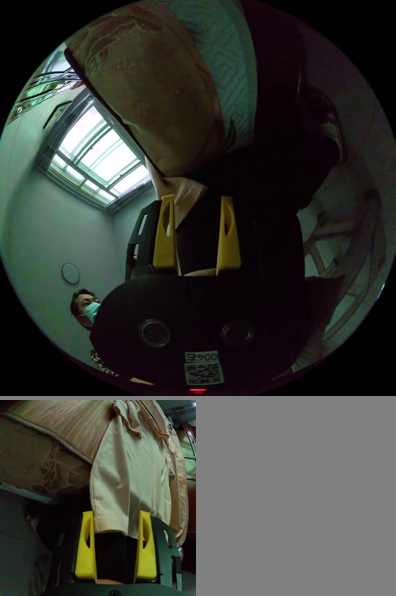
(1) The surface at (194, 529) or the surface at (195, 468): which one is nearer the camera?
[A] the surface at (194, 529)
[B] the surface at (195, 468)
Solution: [A] the surface at (194, 529)
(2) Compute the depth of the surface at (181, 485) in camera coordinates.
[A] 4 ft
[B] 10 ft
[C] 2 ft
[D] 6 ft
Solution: [D] 6 ft
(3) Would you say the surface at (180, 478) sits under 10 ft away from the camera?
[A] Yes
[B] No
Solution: [A] Yes
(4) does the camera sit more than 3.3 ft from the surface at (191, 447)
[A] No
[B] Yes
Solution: [B] Yes
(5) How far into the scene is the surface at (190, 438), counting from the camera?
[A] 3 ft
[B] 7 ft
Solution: [B] 7 ft
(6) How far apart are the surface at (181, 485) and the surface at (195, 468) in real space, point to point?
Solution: 3 ft
